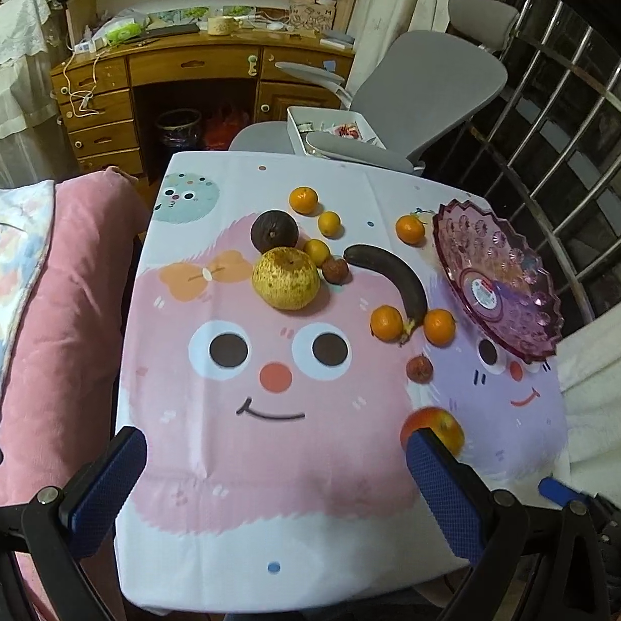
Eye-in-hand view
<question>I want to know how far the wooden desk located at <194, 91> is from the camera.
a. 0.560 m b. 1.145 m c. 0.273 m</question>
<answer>b</answer>
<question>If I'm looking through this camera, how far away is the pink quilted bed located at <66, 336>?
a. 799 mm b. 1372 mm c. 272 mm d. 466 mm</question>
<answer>d</answer>
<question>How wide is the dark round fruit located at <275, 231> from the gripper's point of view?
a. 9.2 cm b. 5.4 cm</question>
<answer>b</answer>
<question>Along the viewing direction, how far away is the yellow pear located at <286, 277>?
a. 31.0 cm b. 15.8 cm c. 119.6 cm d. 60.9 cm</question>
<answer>a</answer>
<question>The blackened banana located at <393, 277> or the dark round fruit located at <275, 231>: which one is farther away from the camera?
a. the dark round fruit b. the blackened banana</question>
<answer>b</answer>
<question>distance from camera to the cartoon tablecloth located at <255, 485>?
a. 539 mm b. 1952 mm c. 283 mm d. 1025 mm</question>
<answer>c</answer>
